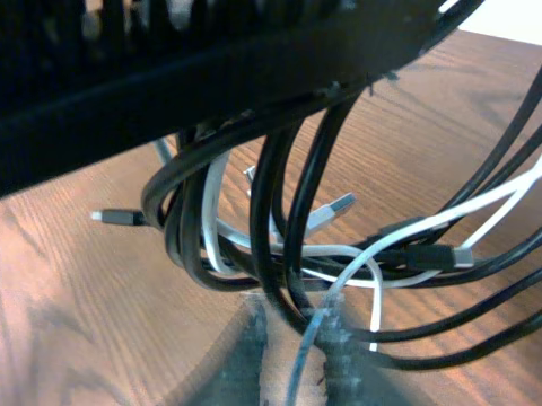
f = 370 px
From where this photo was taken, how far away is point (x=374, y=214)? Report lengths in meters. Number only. 0.33
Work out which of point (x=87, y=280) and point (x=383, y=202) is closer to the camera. point (x=383, y=202)
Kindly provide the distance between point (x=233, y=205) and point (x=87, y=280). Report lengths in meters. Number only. 0.18
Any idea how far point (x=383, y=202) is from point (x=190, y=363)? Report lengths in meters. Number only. 0.22
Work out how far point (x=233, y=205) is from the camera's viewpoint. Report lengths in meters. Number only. 0.40
